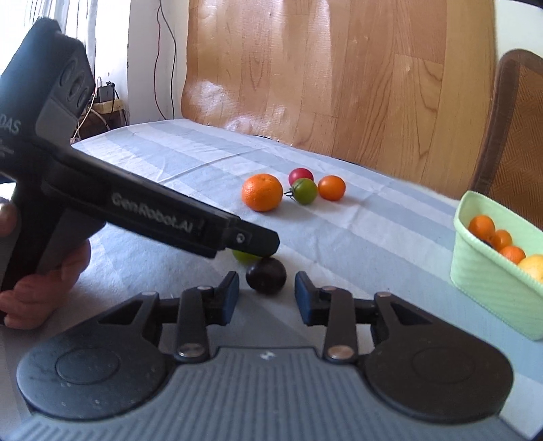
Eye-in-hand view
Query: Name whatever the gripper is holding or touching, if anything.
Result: A small dark round object
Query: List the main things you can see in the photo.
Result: Small round fruits, green bowl, table, wooden chairs, gripper, hand
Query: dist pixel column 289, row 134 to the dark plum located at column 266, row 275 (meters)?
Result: 0.42 m
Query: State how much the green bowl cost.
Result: I can't tell the bowl's price from a photo.
